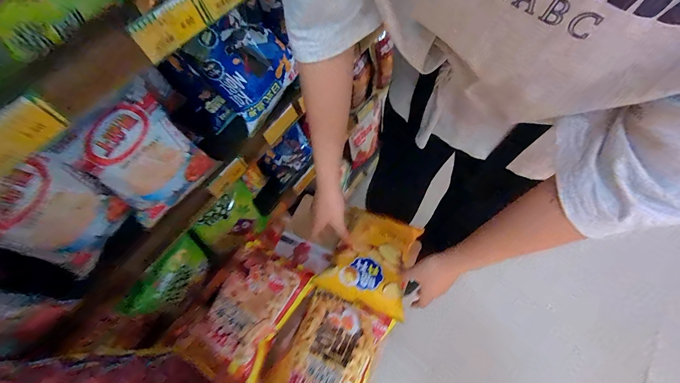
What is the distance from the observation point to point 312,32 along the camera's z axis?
29.9 cm

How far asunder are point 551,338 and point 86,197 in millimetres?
2021

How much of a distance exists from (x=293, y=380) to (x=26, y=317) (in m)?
0.390

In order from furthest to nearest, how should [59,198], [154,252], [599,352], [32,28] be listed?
[599,352] > [154,252] > [59,198] > [32,28]

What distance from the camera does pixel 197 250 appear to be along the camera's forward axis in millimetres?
608

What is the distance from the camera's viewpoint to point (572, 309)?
1.582 metres

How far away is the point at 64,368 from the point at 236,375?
9.43 inches

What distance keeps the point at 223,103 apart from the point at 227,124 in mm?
46

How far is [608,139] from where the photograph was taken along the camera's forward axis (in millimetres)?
233

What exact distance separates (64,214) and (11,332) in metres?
0.161

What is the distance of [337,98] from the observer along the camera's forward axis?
1.253ft

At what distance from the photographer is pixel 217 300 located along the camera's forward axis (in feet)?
1.719

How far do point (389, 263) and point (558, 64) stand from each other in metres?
0.413

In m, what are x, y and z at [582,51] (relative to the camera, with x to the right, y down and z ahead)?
(0.155, -0.089, 0.186)

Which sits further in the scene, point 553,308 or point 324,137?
point 553,308

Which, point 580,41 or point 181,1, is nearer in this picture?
point 580,41

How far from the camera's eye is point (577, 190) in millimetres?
248

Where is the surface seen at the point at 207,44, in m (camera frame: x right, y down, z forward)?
(-0.192, -0.213, 0.424)

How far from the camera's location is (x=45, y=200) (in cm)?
39.4

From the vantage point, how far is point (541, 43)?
197mm

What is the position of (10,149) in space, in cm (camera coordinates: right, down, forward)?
(-30.9, -3.9, 27.4)

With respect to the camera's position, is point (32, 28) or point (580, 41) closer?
point (580, 41)

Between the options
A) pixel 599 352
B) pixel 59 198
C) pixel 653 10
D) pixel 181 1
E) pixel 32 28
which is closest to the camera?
pixel 653 10
